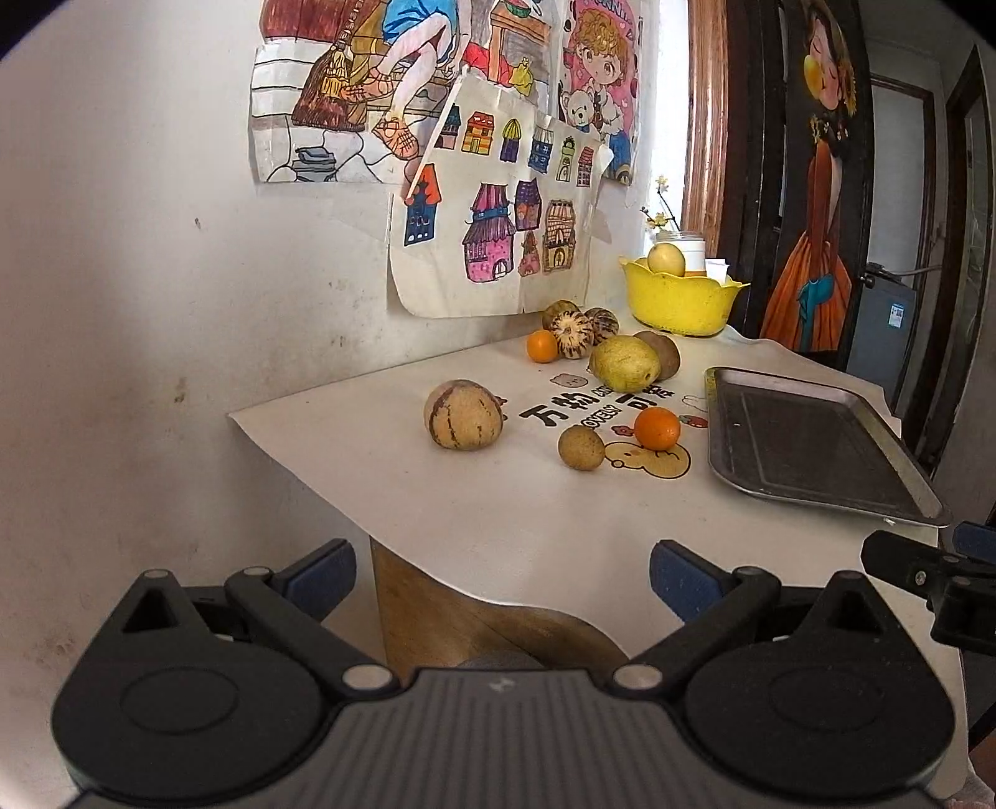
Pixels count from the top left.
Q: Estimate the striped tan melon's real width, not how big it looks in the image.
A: About 5.1 cm.
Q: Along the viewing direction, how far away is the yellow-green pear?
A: About 39.4 cm.
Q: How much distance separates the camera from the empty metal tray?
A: About 34.4 cm.
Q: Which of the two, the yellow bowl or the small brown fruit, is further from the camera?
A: The yellow bowl.
